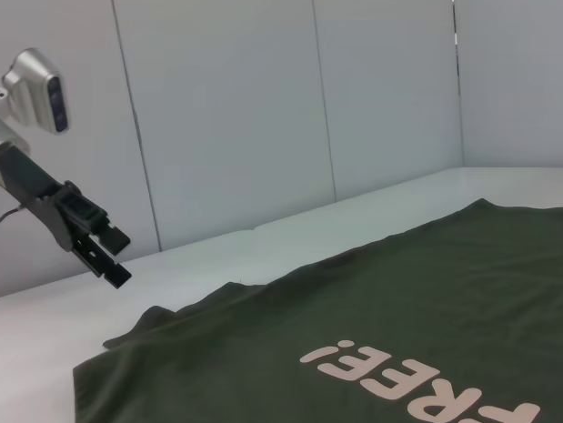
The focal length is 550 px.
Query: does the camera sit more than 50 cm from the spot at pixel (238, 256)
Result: yes
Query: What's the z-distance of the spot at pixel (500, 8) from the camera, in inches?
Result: 45.8 in
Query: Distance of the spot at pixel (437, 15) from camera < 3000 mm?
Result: yes
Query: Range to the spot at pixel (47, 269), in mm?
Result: 826 mm
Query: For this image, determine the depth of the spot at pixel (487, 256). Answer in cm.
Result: 63.7 cm
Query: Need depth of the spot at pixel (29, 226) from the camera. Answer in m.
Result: 0.811 m
